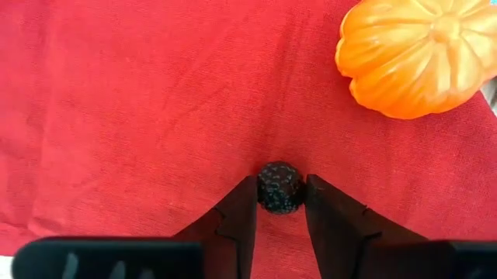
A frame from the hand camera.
1. Estimate how far from the lens the small dark berry at column 279, row 186 is. [m] Round it. Number only.
0.10
2. In image terms, is the red cloth at column 140, row 116 left of the end effector?
yes
3. The orange at column 419, row 54 is the target. How far do I shift sideways and vertically to align? [m] Round it. Number only. Use signs: + is right and up.
(0.04, 0.05)
